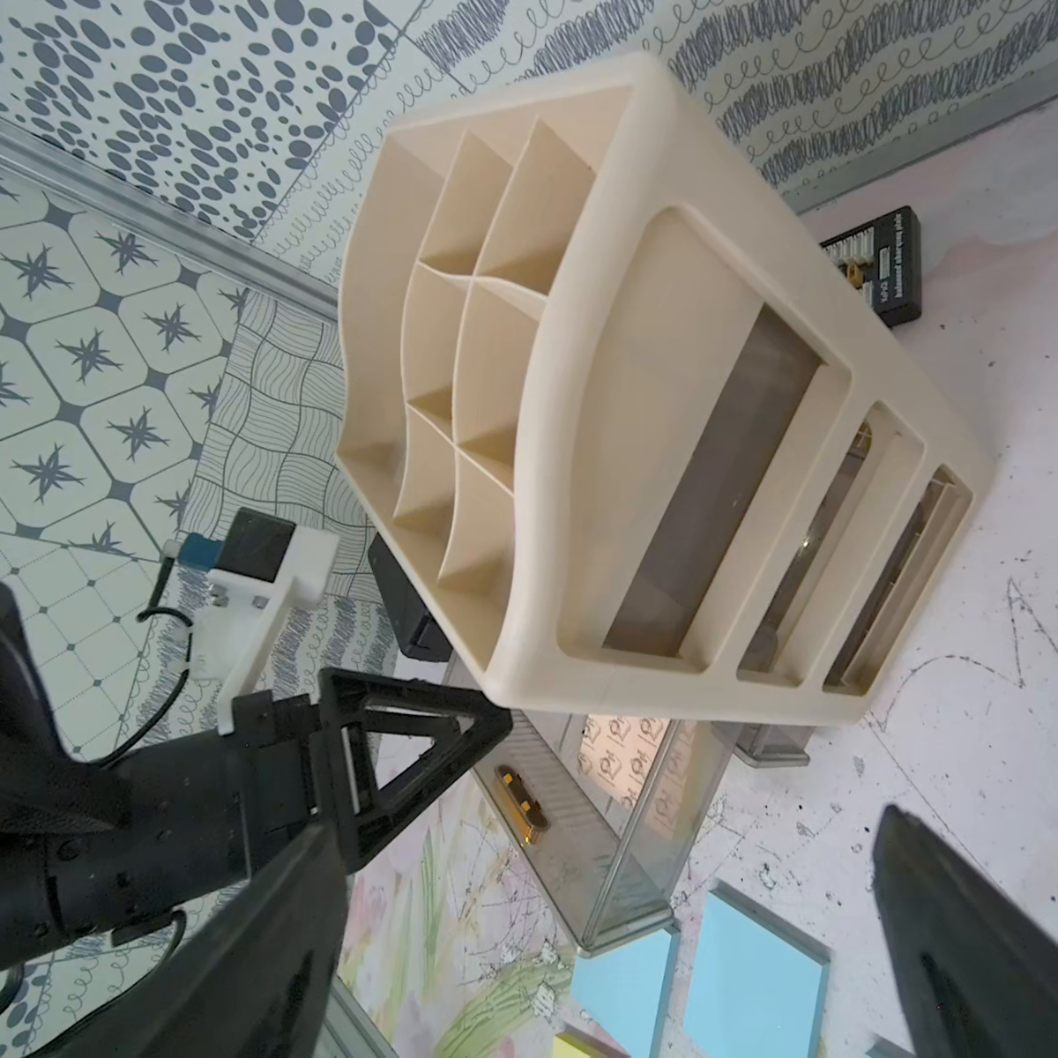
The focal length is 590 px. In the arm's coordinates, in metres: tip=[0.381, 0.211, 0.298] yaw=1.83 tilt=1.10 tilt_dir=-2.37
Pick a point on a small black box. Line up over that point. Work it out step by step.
Small black box: at (880, 266)
Going straight down, the gripper lands at: (1019, 826)
Offset right in the image ≈ 0.002 m
Offset up in the image ≈ 0.301 m
Image right, in the arm's axes = (cos(yaw), sin(yaw)) = (cos(1.83), sin(1.83)) = (-0.256, 0.967)
Image up, in the arm's axes = (-sin(yaw), cos(yaw)) = (-0.967, -0.256)
Move = offset right * image right + offset up * image up = 0.002 * (-0.256, 0.967) + 0.301 * (-0.967, -0.256) = (-0.292, -0.075) m
New position = tip + move = (0.381, 0.211) + (-0.292, -0.075) = (0.089, 0.136) m
Length of the move = sqrt((-0.292)^2 + (-0.075)^2) = 0.301 m
Lined up to begin with (within 0.02 m)? 0.301 >= 0.02, so no
